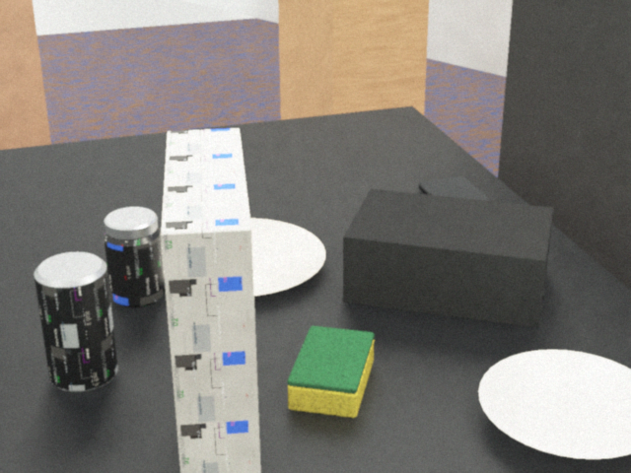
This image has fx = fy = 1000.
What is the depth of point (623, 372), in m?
0.944
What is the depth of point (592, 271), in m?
1.167
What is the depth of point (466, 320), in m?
1.070
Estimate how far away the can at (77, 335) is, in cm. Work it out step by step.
Physical size ~ 13.3 cm
Opposite edges: (68, 252), (84, 391)
Size in pixels = sqrt((84 - 68)**2 + (391 - 252)**2) = 140 px
Depth = focal length * physical size / size in pixels = 1000 * 13.3 / 140 = 95.0 cm
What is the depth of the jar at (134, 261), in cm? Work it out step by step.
Physical size ~ 11.0 cm
Opposite edges: (128, 207), (140, 307)
Size in pixels = sqrt((140 - 128)**2 + (307 - 207)**2) = 101 px
Depth = focal length * physical size / size in pixels = 1000 * 11.0 / 101 = 108.9 cm
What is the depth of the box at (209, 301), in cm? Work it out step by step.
Physical size ~ 6.1 cm
Opposite edges: (166, 303), (254, 300)
Size in pixels = sqrt((254 - 166)**2 + (303 - 300)**2) = 88 px
Depth = focal length * physical size / size in pixels = 1000 * 6.1 / 88 = 69.3 cm
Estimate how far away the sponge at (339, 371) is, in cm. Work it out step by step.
Physical size ~ 7.1 cm
Opposite edges: (293, 366), (368, 375)
Size in pixels = sqrt((368 - 293)**2 + (375 - 366)**2) = 76 px
Depth = focal length * physical size / size in pixels = 1000 * 7.1 / 76 = 93.4 cm
